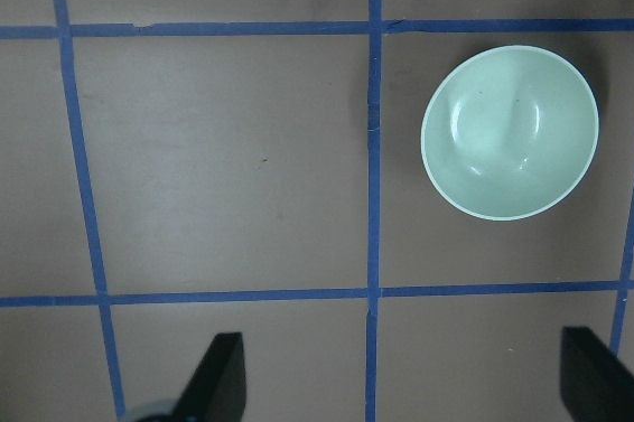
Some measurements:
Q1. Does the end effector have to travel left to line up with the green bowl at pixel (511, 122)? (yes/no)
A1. No

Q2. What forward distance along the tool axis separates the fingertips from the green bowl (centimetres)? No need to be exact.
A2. 29cm from the fingertips.

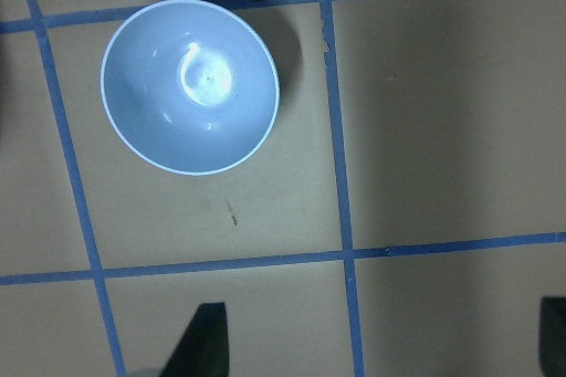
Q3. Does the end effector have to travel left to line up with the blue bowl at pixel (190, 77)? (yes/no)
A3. Yes

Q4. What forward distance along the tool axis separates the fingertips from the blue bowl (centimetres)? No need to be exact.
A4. 29cm from the fingertips.

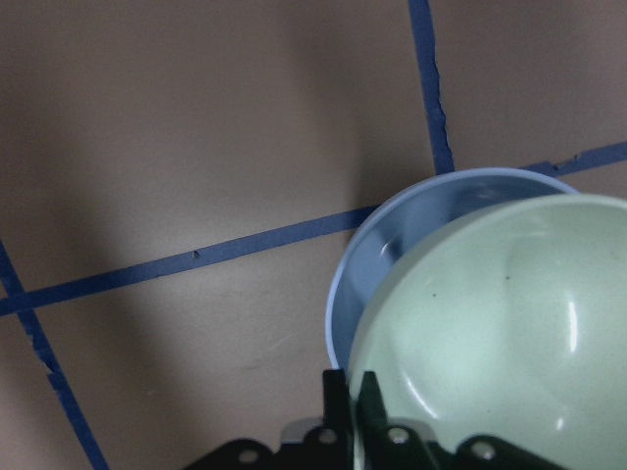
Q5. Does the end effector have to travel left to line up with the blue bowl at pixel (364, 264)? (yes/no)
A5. No

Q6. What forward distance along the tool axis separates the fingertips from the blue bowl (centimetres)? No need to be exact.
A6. 9cm from the fingertips.

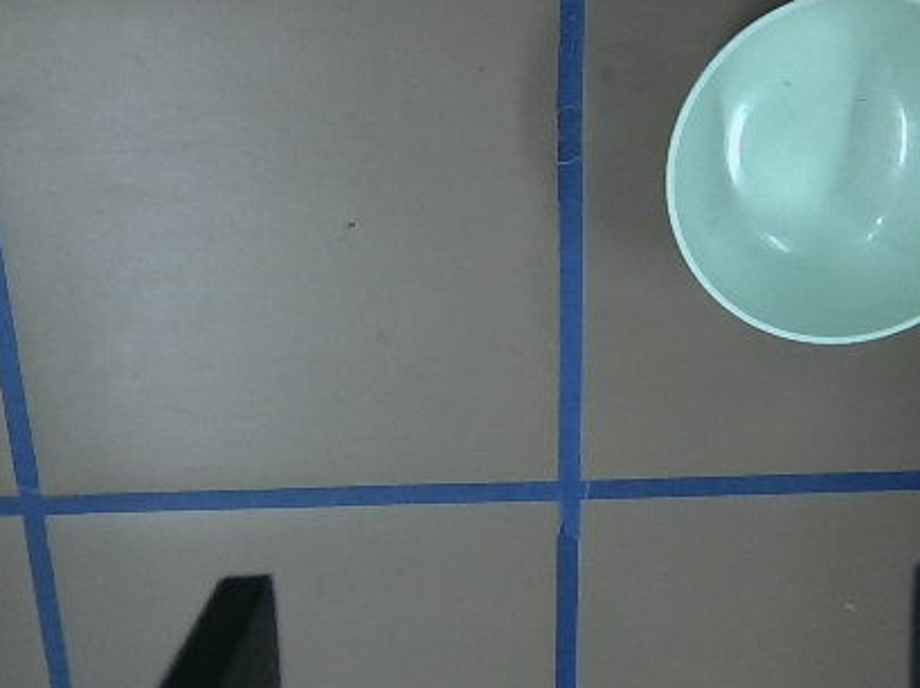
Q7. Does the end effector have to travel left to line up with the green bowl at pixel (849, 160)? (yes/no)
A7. No

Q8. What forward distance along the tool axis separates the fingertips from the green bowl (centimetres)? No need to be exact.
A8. 29cm from the fingertips.

